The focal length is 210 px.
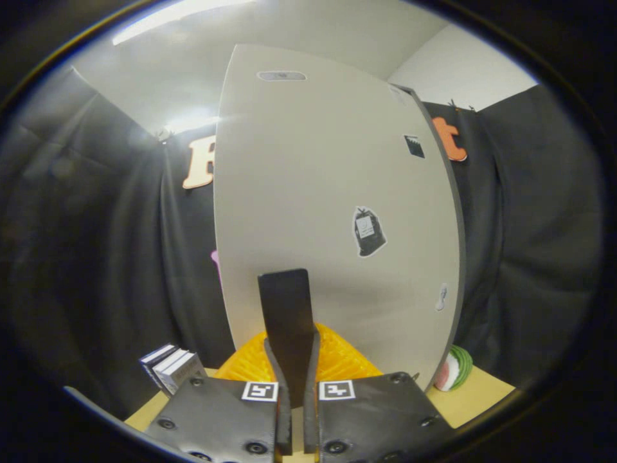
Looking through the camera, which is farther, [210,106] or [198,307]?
[210,106]

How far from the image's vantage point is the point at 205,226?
69.3 centimetres

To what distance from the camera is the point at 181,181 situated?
0.721 meters

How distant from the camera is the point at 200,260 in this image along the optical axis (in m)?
0.689

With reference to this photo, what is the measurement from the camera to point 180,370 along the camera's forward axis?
1.120 ft

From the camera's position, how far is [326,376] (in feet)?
0.235

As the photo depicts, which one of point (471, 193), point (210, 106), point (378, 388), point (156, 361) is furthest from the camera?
point (210, 106)

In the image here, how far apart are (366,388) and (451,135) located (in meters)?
1.024

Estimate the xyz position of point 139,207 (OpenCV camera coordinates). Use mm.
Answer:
(-656, -117, 621)

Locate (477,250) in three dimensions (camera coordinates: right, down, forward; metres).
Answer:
(0.710, 0.080, 0.667)

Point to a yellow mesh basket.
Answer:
[340,360]

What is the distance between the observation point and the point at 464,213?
675 mm

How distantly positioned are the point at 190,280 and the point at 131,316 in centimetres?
30.1

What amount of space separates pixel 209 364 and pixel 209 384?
95.0cm

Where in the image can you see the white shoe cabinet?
(308,193)

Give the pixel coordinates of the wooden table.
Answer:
(475, 392)

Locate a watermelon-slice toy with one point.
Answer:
(452, 370)

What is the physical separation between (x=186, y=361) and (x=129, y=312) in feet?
1.075

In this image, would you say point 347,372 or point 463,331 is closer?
point 347,372

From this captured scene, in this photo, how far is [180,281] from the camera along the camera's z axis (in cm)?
69.1

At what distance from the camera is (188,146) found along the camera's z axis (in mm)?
750
